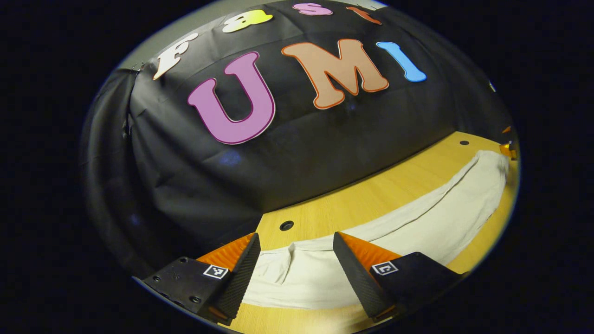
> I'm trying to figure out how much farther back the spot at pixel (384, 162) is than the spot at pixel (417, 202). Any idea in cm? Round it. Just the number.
23
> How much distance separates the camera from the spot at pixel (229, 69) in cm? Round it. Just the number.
34
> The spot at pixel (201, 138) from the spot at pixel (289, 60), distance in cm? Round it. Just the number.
42
